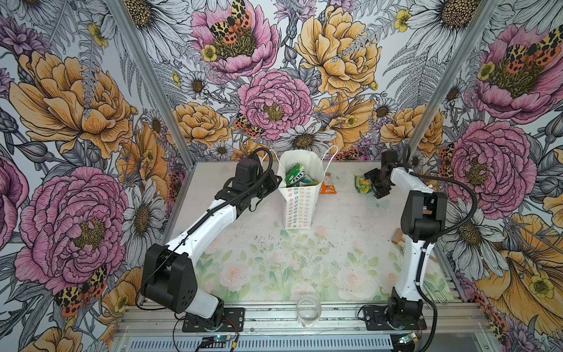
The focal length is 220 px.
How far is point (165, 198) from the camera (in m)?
1.032
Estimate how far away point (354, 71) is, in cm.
90.6
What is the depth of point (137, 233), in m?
0.834
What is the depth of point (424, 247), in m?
0.609
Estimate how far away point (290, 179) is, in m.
0.873
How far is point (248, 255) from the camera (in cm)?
90.0
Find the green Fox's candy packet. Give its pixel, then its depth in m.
(306, 180), 0.894 m
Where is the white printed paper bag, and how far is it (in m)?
(299, 203), 0.853 m
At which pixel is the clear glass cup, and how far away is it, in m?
(308, 306), 0.786 m
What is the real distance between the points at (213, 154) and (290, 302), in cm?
84.7
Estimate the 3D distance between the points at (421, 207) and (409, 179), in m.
0.129
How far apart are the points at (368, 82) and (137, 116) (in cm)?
92.7
